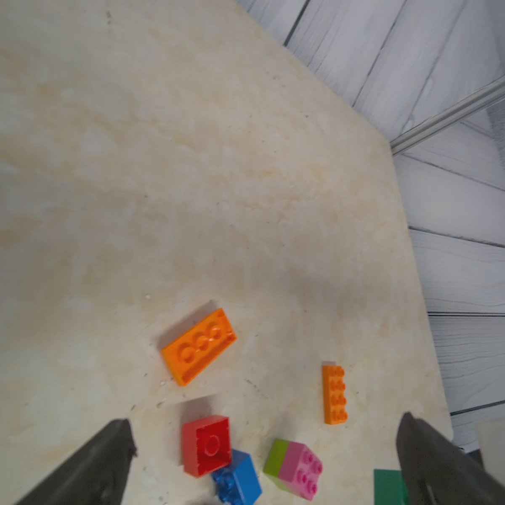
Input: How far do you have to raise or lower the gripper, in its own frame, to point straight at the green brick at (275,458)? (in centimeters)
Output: 18.2 cm down.
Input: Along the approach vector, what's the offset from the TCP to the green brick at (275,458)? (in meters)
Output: 0.100 m.
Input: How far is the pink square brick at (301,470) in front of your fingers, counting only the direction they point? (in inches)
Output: 3.3 in.
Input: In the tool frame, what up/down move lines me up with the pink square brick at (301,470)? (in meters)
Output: 0.172 m down.
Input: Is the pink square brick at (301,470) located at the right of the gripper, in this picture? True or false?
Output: True.
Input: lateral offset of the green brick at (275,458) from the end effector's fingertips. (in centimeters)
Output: 1.6 cm to the right.
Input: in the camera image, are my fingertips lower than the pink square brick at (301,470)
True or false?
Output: False.
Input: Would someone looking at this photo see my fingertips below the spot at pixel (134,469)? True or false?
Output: False.
